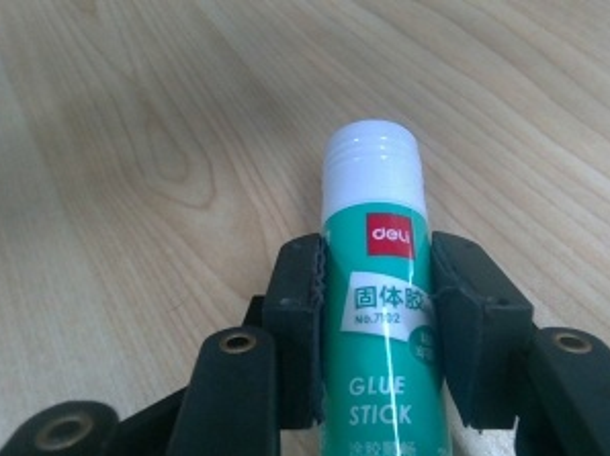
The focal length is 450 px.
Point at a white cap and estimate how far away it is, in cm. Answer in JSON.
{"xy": [371, 172], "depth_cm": 9.6}
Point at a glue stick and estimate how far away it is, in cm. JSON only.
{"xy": [385, 438], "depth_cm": 7.0}
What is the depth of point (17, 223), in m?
0.130
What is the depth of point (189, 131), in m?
0.146
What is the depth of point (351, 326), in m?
0.080
